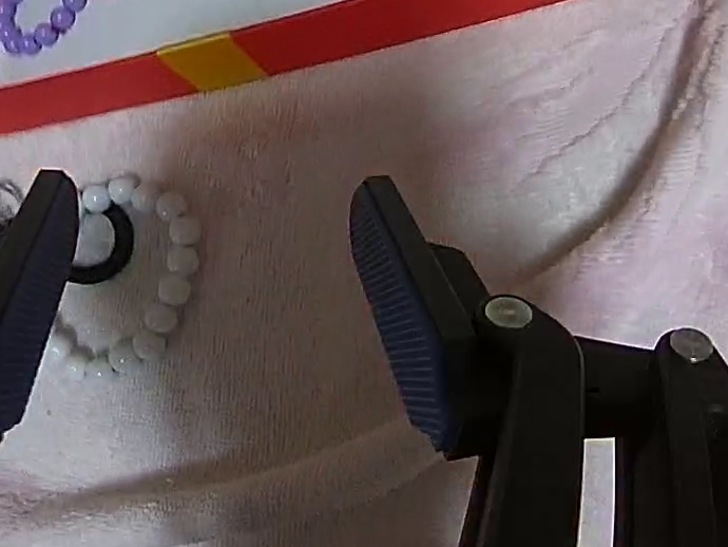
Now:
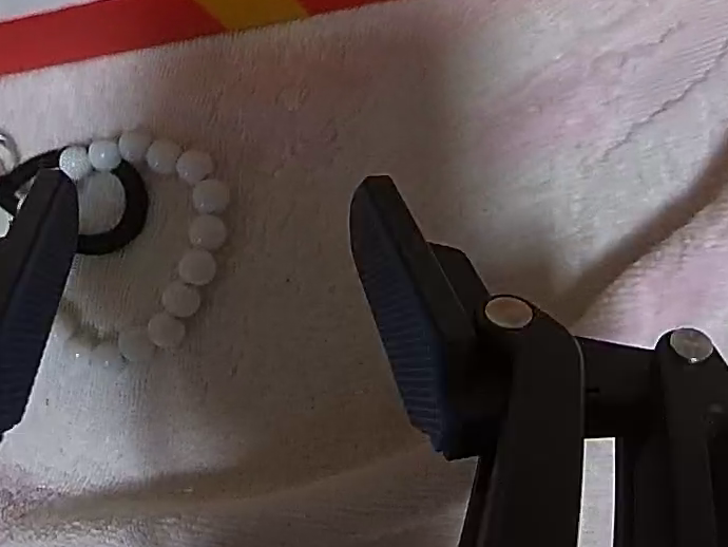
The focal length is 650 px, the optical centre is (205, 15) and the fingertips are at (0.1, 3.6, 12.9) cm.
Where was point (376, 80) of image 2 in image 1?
[324, 129]
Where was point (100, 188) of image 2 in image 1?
[94, 227]
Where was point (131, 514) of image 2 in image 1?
[120, 502]
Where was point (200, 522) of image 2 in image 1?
[180, 506]
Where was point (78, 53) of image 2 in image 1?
[73, 113]
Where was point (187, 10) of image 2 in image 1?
[163, 74]
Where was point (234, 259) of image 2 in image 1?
[205, 284]
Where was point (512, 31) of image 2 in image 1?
[441, 81]
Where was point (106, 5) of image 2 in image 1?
[95, 71]
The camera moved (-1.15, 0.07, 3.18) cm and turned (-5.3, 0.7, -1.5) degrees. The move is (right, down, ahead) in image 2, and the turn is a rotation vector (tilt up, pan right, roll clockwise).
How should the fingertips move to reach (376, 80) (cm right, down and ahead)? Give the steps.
Same point in image 1: (324, 129)
Lens distortion: small
Corrected for the turn = (324, 129) rotated by (5.3, -0.7, 1.5) degrees = (312, 71)
Shift in x = 312 − 376 = -64 px
Pixels from centre = 312 − 205 = 107 px
Depth = (focal length × move right − pixels from centre × move ahead) ÷ shift = (650 × (-1.15) − 107 × 3.18) ÷ (-64) = (-747.5 − 340.26) ÷ (-64) = -1087.76 ÷ (-64) = 17.0 cm
Right of the camera = (x − centre x) × depth ÷ focal length = (376 − 205) × 17.0 ÷ 650 = 4.5 cm
Down from the camera = (y − centre y) × depth ÷ focal length = (80 − 15) × 17.0 ÷ 650 = 1.7 cm
From the fingertips = (right, down, depth) − fingertips = (4.5, 1.7, 17.0) − (0.1, 3.6, 12.9) = (4.4, -1.9, 4.1) cm
If I closed now, would that point be between the fingertips? no
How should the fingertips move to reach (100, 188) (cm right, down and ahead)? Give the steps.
Same point in image 1: (94, 227)
Lens distortion: too large to triangulate
Estimated depth ≈ 18.5 cm
Right of the camera ≈ -3.1 cm
Down from the camera ≈ 5.1 cm
From the fingertips = (right, down, depth) − fingertips = (-3.1, 5.1, 18.5) − (0.1, 3.6, 12.9) = (-3.2, 1.5, 5.6) cm
If I closed now, would that point be between the fingertips? no
